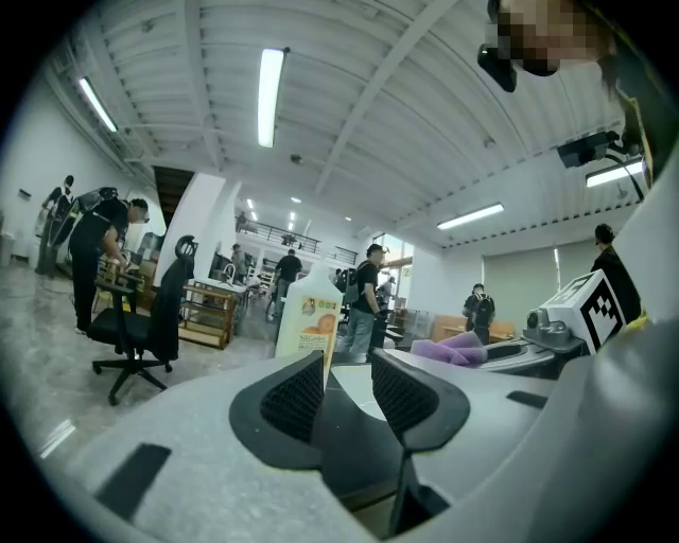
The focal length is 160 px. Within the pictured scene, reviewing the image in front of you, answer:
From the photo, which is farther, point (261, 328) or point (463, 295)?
point (463, 295)

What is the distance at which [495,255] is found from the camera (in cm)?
299.9

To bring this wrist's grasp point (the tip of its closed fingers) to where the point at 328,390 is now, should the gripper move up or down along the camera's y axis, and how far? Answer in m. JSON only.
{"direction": "down", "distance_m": 0.195}

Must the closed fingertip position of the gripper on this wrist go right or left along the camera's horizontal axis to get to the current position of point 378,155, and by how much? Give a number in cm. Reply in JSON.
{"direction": "right", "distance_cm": 42.2}

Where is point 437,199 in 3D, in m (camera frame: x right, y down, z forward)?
(1.600, -1.267, 2.463)

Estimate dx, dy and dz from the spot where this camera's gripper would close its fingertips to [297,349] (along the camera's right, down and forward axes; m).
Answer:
(-0.085, 0.069, 0.123)

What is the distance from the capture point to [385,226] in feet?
11.43

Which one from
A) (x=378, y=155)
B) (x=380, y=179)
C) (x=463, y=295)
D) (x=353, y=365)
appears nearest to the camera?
(x=353, y=365)

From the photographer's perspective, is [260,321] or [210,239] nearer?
[210,239]

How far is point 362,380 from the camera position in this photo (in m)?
0.37

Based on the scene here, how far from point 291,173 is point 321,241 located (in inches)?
111.58

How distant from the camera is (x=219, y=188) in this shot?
249.3 cm

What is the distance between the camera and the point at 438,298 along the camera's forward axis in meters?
4.16

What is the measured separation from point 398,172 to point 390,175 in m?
0.13

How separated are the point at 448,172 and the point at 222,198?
3485 mm

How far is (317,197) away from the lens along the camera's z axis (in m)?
2.89

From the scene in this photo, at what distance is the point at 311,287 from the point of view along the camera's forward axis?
25.2 cm

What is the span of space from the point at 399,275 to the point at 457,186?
3752 millimetres

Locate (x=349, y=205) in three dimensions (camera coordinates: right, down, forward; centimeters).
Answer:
(6.7, -137.1, 314.8)

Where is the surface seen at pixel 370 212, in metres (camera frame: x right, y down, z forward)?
(0.535, -1.300, 3.370)

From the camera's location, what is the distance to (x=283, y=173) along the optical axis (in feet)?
8.21

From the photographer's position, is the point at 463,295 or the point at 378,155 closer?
the point at 378,155

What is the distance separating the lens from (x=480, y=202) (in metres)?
2.09

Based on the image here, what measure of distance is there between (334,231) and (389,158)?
3647 millimetres

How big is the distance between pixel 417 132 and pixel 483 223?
2435 mm

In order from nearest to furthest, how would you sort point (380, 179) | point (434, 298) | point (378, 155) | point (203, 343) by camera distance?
point (203, 343), point (378, 155), point (380, 179), point (434, 298)

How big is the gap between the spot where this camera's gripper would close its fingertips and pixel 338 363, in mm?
422
